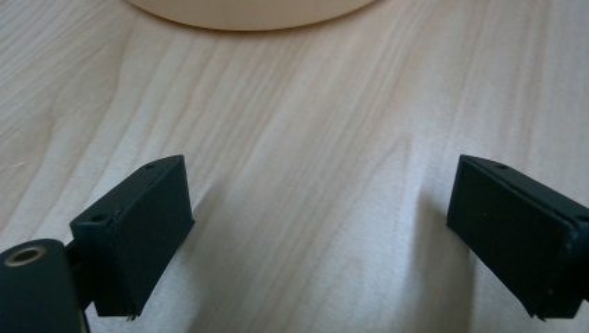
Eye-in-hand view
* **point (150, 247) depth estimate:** 7 centimetres.
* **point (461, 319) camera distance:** 9 centimetres.
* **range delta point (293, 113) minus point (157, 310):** 3 centimetres.
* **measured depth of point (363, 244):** 10 centimetres.
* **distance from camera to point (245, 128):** 12 centimetres.
